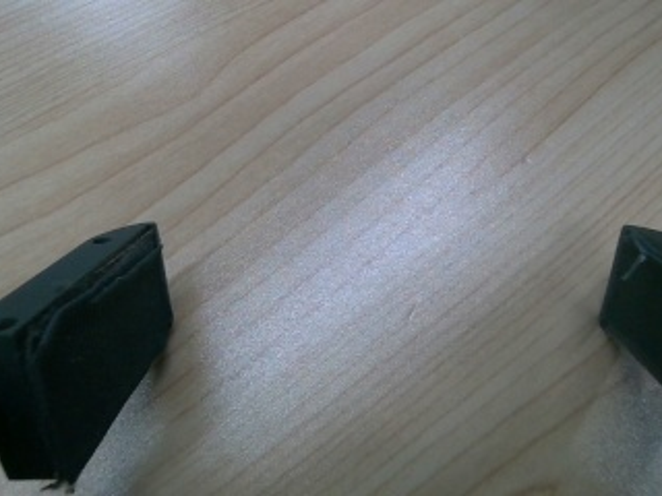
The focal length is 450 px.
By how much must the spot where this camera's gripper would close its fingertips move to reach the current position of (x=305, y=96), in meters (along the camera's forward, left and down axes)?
(0.011, 0.023, -0.043)

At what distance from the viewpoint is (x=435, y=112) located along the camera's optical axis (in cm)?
11.8

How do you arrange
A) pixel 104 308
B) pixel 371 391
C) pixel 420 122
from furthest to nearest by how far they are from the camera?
pixel 420 122 > pixel 371 391 > pixel 104 308

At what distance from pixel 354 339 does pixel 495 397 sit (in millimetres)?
31

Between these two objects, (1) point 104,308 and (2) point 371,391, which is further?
(2) point 371,391

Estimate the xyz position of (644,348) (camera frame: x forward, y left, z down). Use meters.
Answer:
(0.074, -0.054, 0.017)

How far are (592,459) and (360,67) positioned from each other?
110 millimetres

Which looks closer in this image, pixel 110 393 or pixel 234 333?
pixel 110 393

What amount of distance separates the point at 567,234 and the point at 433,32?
7.1 cm

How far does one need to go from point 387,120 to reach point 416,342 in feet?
0.191

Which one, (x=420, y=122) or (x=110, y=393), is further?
(x=420, y=122)

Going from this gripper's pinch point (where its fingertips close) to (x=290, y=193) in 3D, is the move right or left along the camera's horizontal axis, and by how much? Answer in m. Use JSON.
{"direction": "left", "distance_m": 0.026}

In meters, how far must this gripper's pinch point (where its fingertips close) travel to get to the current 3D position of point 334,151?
0.031

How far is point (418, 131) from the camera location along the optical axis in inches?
4.57

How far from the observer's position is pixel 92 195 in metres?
0.112

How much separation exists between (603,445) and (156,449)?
0.289 feet

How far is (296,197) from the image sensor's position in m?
0.110

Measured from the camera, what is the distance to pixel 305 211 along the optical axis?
0.355 feet

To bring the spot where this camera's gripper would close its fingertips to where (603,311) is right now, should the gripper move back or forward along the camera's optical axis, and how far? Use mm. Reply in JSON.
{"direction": "back", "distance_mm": 18}

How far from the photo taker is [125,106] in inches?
4.81

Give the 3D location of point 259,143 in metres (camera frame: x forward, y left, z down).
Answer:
(0.116, 0.018, -0.027)

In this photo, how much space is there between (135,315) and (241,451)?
0.112 ft

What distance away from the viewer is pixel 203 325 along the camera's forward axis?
3.87 inches

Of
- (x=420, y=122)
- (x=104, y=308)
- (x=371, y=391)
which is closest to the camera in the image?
(x=104, y=308)

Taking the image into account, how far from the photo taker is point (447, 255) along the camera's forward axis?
10.2cm

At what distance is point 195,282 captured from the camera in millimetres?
102

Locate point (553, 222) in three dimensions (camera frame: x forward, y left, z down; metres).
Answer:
(0.105, -0.053, -0.006)
